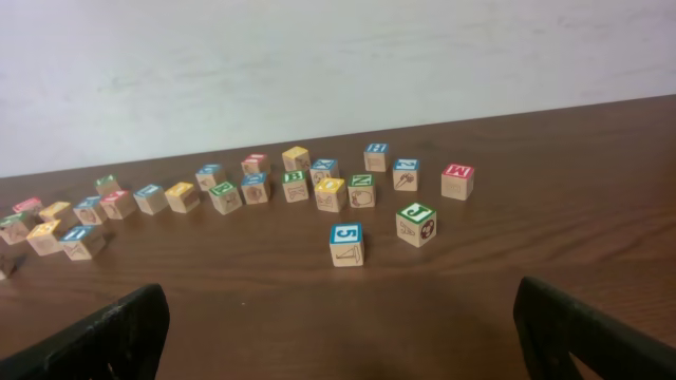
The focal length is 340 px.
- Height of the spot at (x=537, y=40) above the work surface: 113mm.
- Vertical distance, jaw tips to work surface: 164mm.
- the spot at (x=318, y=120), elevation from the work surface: 34mm.
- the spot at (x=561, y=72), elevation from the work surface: 59mm.
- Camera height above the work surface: 243mm.
